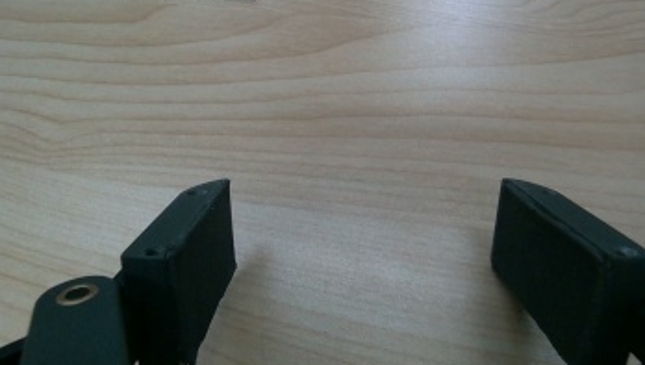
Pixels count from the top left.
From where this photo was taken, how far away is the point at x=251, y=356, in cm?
approximately 9.8 cm
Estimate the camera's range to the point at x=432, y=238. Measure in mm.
approximately 110 mm
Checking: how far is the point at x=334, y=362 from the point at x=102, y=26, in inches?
approximately 6.3 in
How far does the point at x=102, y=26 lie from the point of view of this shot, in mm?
approximately 169 mm
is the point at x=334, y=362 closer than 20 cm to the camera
yes
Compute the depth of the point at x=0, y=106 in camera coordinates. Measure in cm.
approximately 15.0 cm
